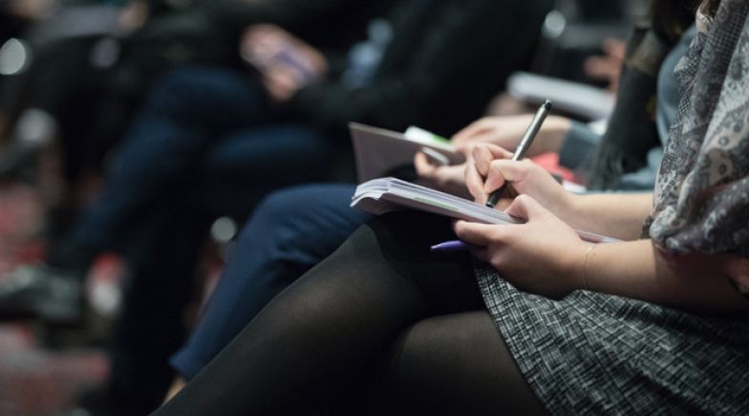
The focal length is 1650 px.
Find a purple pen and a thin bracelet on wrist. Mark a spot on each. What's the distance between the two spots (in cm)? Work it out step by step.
Purple pen: pixel (453, 246), depth ~ 176.4 cm
Thin bracelet on wrist: pixel (586, 265), depth ~ 170.8 cm
Difference in the image plane ~ 13.6 cm
Depth difference = 176.4 - 170.8 = 5.6 cm
Straight-line distance = sqrt(difference in the image plane**2 + depth difference**2) = sqrt(13.6**2 + 5.6**2) = 14.7 cm
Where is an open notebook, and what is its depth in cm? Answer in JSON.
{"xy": [434, 203], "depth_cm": 173.5}
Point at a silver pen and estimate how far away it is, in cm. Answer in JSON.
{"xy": [523, 146], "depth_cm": 190.9}
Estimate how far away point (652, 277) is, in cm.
167.7
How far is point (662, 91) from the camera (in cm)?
209.3
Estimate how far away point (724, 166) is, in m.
1.599
